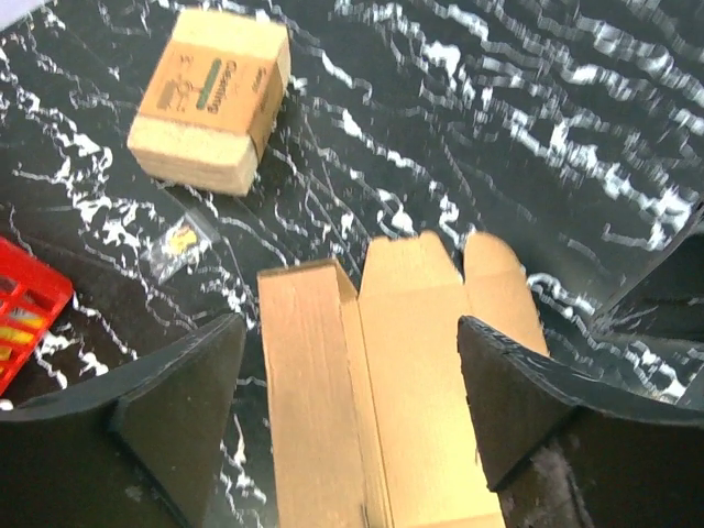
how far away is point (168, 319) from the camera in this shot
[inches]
13.8
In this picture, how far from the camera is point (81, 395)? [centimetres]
7.9
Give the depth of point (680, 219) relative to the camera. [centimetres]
37.4
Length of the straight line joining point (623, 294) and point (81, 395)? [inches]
10.0
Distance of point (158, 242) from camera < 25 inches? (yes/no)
Yes
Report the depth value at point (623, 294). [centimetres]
23.4
